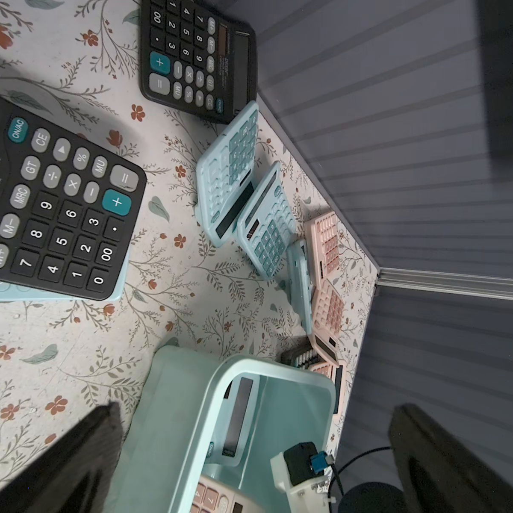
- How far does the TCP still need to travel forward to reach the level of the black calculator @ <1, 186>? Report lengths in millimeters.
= 142
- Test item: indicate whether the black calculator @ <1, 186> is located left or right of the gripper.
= left
